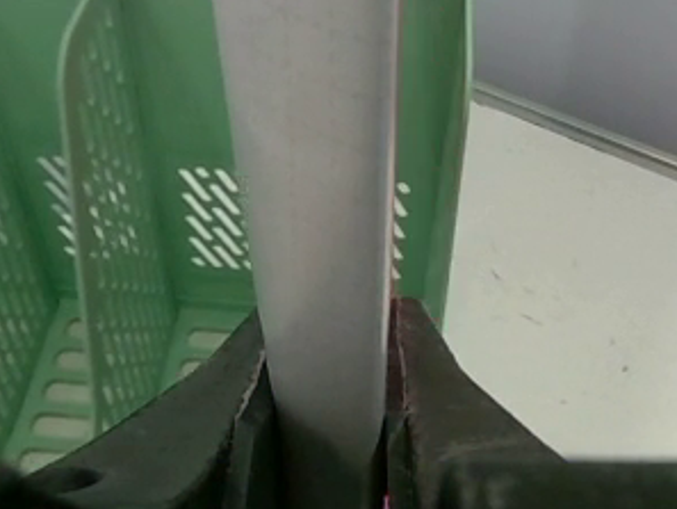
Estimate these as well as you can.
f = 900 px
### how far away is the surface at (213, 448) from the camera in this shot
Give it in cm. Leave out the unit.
8.5

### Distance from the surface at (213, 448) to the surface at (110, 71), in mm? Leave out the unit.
355

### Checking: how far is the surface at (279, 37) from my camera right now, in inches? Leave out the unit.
2.8

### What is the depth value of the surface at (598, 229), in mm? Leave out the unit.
665

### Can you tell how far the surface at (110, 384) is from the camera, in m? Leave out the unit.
0.455

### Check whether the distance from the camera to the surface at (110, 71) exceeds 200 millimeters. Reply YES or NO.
YES

